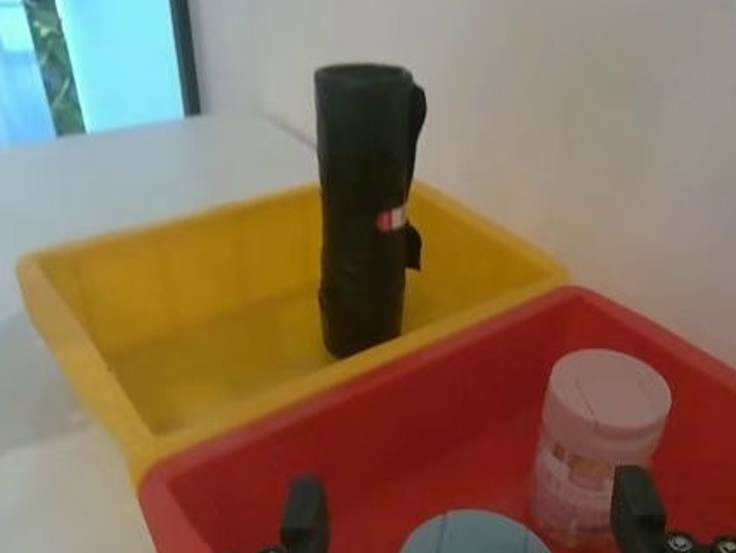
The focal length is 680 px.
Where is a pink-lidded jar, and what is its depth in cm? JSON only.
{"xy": [606, 404], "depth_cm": 26.4}
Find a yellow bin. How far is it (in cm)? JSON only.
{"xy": [179, 326], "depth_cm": 41.9}
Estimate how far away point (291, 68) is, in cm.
67.2
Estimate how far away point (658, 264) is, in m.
0.399
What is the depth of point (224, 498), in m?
0.263
